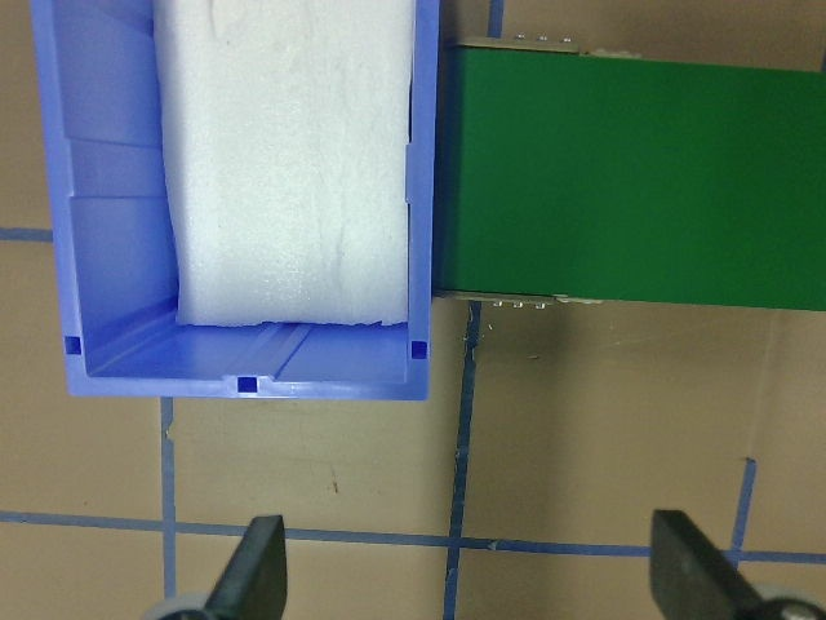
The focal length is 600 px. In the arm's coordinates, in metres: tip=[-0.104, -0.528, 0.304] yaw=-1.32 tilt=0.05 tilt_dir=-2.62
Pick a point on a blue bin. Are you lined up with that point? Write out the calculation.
Blue bin: at (127, 349)
Where the gripper would land: (437, 365)
Offset right in the picture: about -0.190 m
Offset up in the picture: about 0.005 m
Picture right, in the arm's axes = (cos(yaw), sin(yaw)) = (cos(-1.32), sin(-1.32)) = (0.248, -0.969)
Picture up, in the arm's axes = (-sin(yaw), cos(yaw)) = (0.969, 0.248)
Move = offset right * picture right + offset up * picture up = -0.190 * (0.248, -0.969) + 0.005 * (0.969, 0.248) = (-0.042, 0.185) m
Goal = tip + move = (-0.104, -0.528) + (-0.042, 0.185) = (-0.146, -0.343) m
Distance to move = sqrt((-0.042)^2 + 0.185^2) = 0.190 m
Lined up (within 0.02 m)? 0.190 >= 0.02, so no
